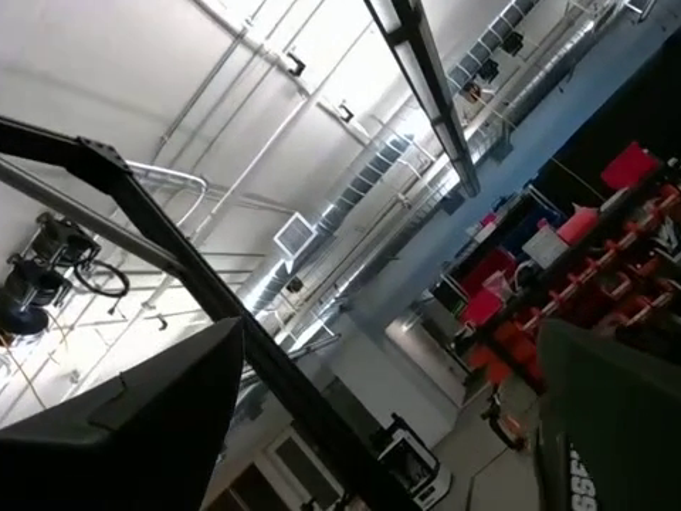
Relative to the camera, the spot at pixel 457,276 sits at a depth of 175.7in.
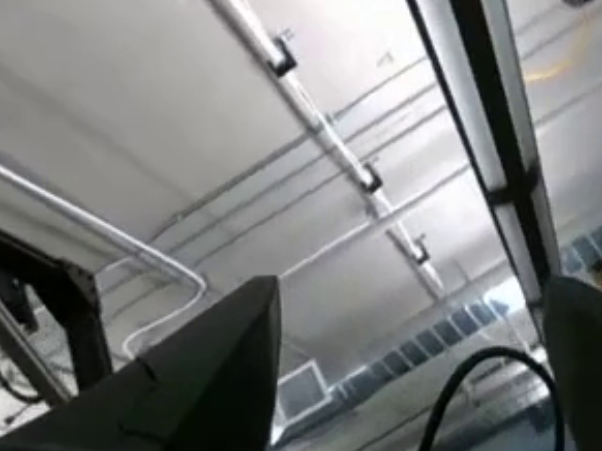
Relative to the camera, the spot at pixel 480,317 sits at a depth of 161.6in.
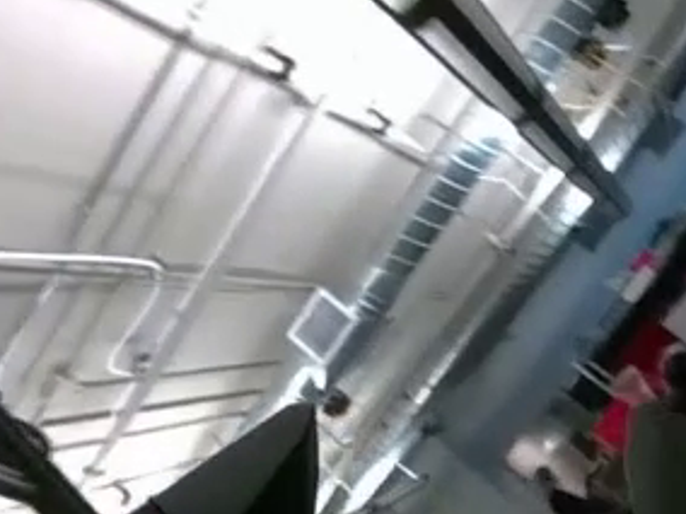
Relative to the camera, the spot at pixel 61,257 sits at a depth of 109.6in.
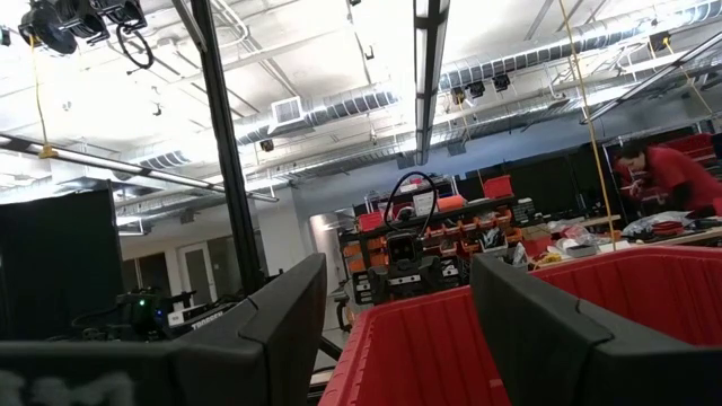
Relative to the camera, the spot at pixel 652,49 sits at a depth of 171.1in.
